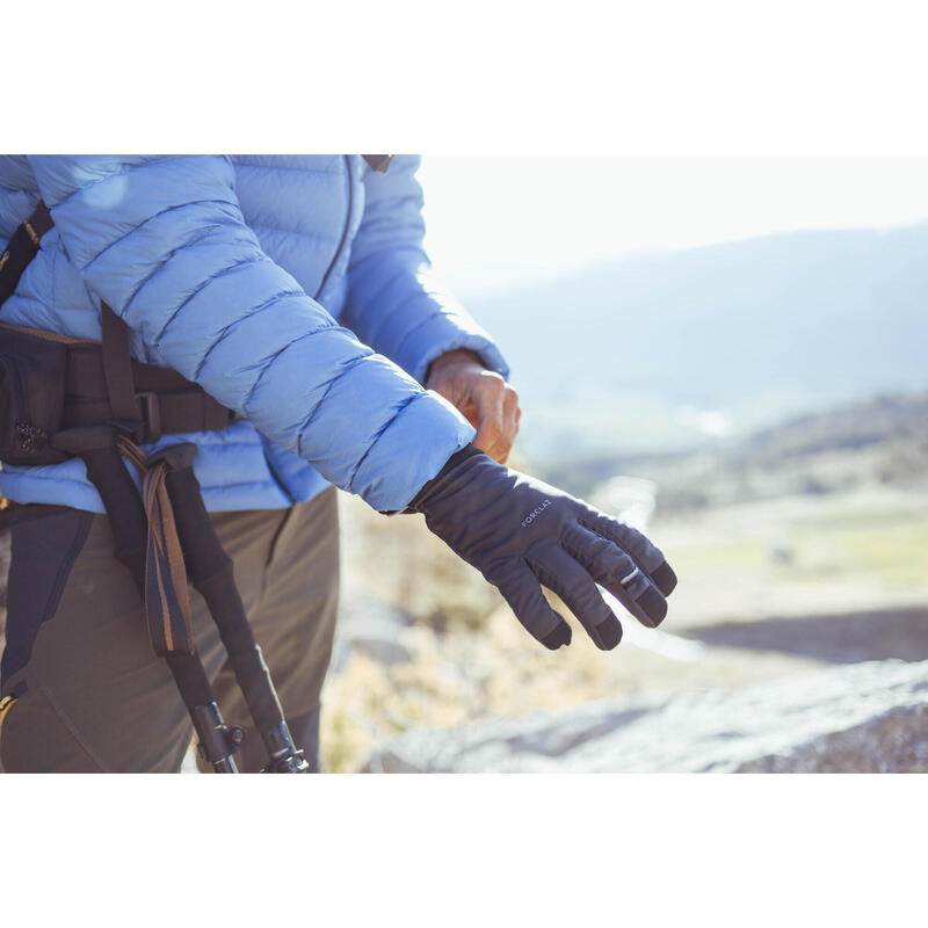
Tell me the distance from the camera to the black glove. 1.005 m, roughly.
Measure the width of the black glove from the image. roughly 0.103 m
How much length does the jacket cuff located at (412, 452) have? I'd say 0.105 m.
